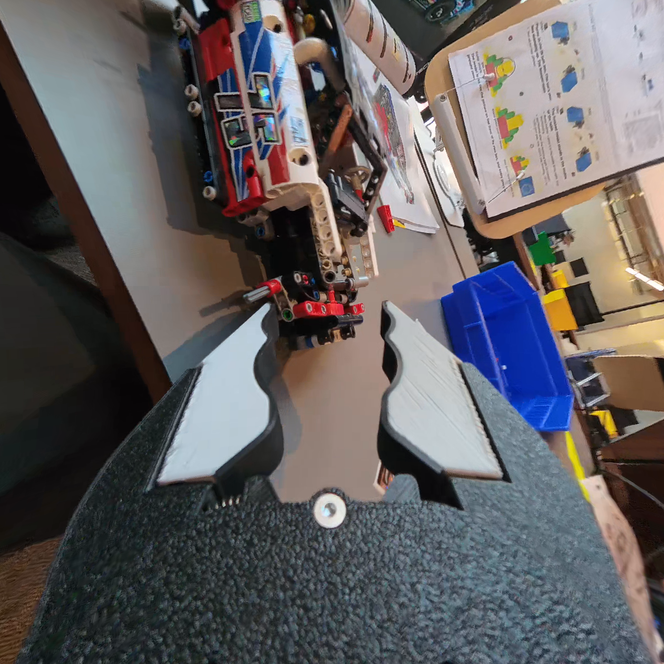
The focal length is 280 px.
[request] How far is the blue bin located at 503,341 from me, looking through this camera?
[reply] It's 23.3 in away.
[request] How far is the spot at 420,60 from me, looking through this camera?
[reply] It's 21.5 in away.
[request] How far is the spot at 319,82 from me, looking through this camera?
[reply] It's 5.8 in away.
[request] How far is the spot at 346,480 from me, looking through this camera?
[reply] It's 7.3 in away.
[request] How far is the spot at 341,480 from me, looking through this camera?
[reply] It's 7.2 in away.
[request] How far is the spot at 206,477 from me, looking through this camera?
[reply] It's 2.4 in away.
